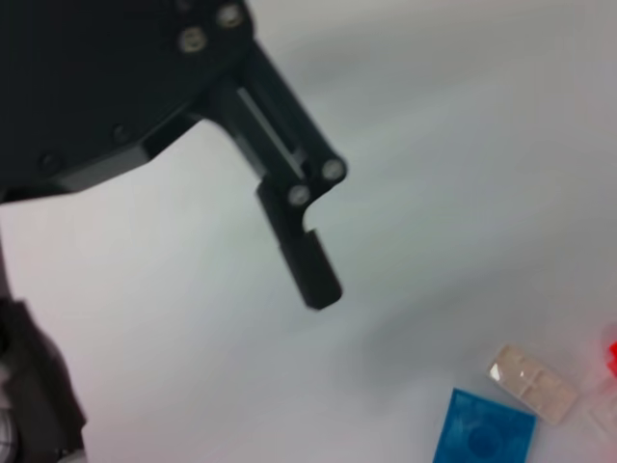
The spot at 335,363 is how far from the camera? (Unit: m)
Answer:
0.260
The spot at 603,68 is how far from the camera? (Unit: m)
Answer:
0.272
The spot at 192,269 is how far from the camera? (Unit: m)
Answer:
0.294
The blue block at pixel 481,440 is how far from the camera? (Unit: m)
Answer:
0.230
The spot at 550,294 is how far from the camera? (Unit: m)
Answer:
0.246
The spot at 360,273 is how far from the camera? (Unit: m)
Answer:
0.270
